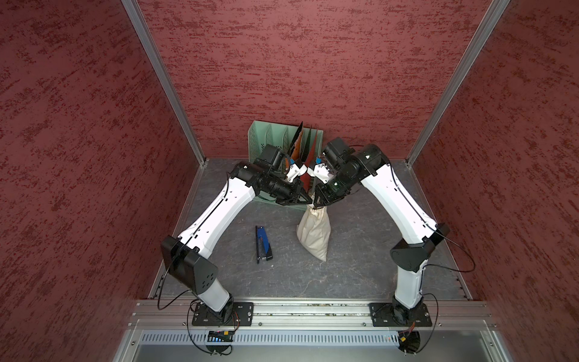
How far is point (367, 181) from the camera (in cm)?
50.2
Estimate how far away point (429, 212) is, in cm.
108.6
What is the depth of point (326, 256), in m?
0.88
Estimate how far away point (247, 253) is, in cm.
89.3
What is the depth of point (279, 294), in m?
0.80
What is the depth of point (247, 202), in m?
0.53
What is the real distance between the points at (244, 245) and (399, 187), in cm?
67.3
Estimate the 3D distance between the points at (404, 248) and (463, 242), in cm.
58.9
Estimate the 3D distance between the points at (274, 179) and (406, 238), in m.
0.36
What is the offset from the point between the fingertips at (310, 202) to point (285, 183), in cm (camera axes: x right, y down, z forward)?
-7.8, -6.2, -6.9
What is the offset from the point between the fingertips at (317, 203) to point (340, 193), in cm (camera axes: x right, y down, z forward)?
5.5, -4.1, -10.1
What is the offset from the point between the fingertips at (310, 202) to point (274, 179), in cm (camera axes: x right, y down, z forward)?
-10.7, -7.3, -9.0
